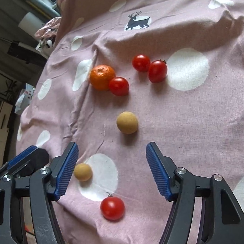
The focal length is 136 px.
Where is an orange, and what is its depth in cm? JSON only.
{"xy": [102, 77], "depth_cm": 19.9}
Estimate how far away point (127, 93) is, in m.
0.20
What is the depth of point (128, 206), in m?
0.13
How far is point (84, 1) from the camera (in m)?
0.41
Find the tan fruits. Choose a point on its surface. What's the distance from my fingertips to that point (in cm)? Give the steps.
Where the fingertips would meet: at (113, 146), depth ~ 12.9 cm
Tan fruits: at (127, 122), depth ~ 15.8 cm
Ahead = object depth - fingertip depth = 15.8 - 12.9 = 2.9 cm
Right of the fingertips ~ 1.6 cm
Down from the fingertips ~ -2.1 cm
Distance = sqrt(ahead**2 + right**2 + down**2) = sqrt(2.9**2 + 1.6**2 + (-2.1)**2) = 3.9 cm
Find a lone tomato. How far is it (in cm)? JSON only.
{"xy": [112, 208], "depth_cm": 11.7}
